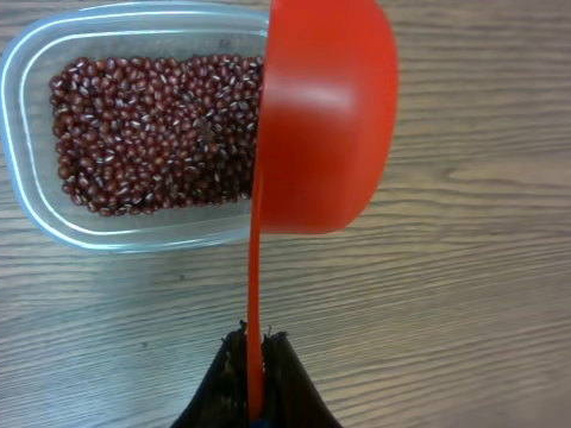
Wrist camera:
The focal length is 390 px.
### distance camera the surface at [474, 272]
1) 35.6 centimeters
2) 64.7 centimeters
1) 35.6 centimeters

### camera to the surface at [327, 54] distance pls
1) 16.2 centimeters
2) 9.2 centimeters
2) 9.2 centimeters

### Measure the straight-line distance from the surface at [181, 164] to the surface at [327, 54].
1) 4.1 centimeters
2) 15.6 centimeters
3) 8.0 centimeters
2) 15.6 centimeters

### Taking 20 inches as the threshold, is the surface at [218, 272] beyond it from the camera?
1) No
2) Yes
1) No

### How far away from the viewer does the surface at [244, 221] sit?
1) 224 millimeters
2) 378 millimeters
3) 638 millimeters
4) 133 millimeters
1) 224 millimeters

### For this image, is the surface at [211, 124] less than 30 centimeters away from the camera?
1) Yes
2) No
1) Yes

